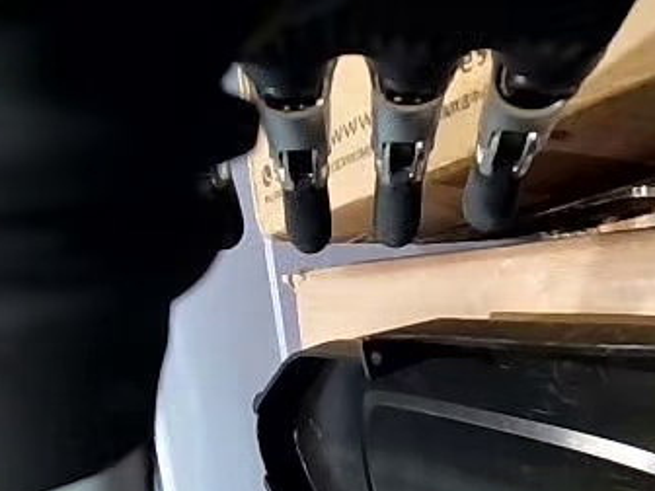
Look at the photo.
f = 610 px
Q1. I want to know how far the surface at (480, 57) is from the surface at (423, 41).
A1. ~10.6 cm

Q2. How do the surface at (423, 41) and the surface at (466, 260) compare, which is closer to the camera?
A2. The surface at (423, 41) is in front.

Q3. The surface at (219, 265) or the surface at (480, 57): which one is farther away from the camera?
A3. Farther: the surface at (219, 265)

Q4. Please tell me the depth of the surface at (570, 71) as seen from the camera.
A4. Estimated at 10.0 cm.

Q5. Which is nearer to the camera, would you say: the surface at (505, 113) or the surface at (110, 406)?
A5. The surface at (110, 406) is the nearer one.

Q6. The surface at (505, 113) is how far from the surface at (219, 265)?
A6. Looks like 23.5 cm.

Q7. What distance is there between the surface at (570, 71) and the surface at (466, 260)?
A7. Around 13.4 cm, point to point.

